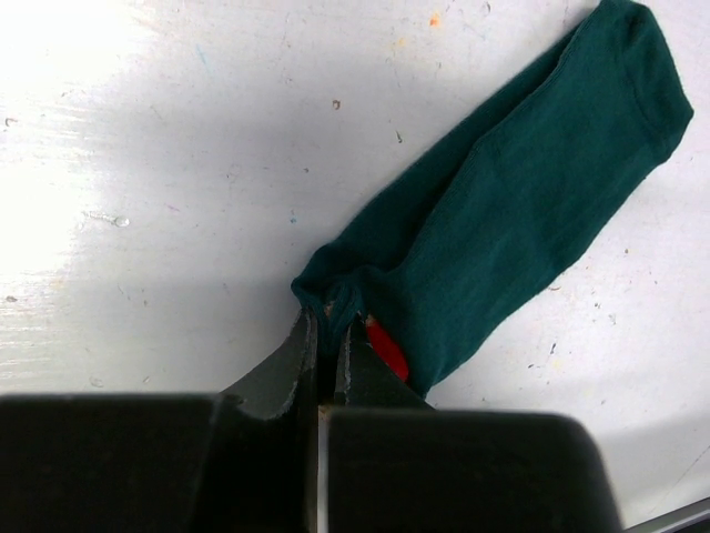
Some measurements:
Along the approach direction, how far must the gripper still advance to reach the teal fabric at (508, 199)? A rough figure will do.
5 centimeters
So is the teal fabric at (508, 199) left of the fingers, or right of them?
right
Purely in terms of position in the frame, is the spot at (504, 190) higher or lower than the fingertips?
higher
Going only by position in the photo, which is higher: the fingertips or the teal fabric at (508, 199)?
the teal fabric at (508, 199)
